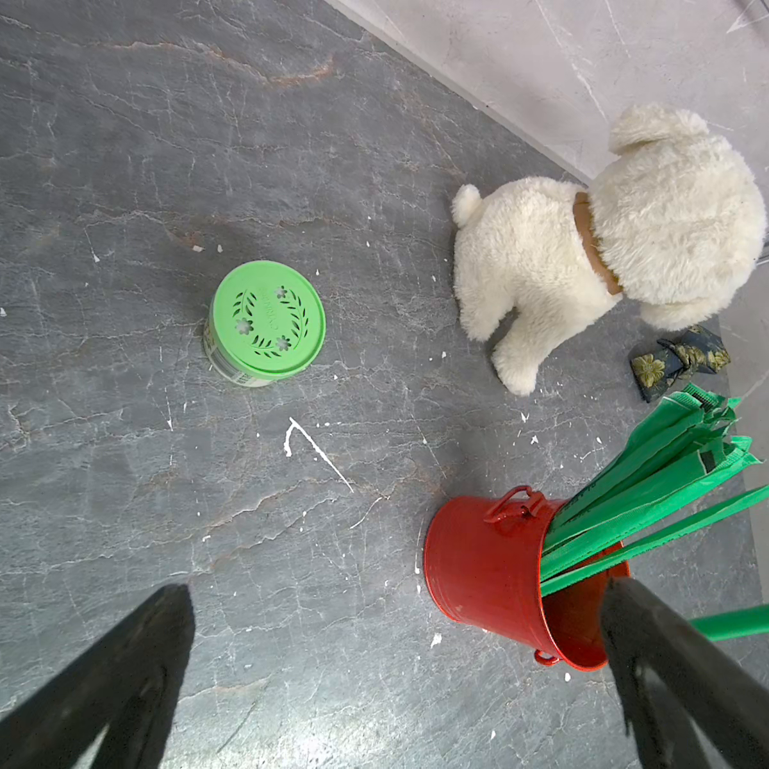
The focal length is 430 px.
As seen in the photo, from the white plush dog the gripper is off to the left.
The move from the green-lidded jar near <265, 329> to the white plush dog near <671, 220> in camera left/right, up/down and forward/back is 264 millimetres to the right, 73 millimetres up and 41 millimetres forward.
